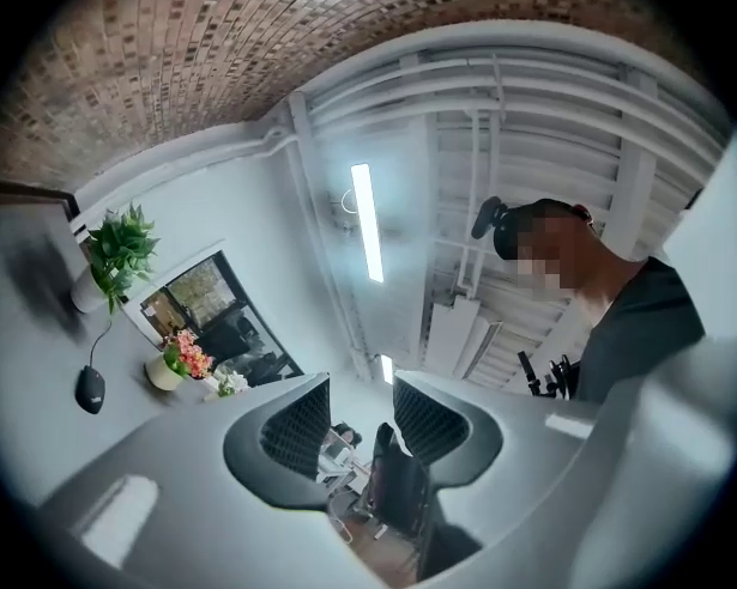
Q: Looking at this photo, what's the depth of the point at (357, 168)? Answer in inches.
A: Approximately 51.3 in
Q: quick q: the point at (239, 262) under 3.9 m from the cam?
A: Yes
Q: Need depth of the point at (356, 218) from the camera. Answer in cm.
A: Approximately 240.1 cm
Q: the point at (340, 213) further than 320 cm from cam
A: No
